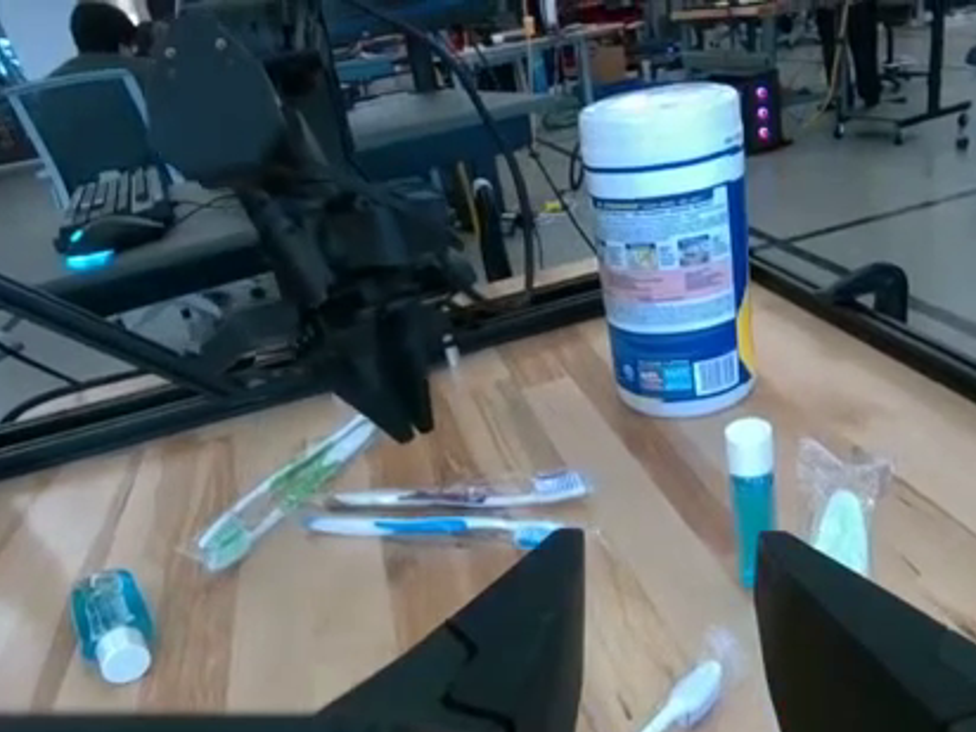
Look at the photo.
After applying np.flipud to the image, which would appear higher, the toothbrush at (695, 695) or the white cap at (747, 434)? the toothbrush
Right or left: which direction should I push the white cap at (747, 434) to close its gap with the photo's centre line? left
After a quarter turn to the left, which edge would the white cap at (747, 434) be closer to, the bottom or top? top
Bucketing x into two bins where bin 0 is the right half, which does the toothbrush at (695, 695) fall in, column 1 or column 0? column 0
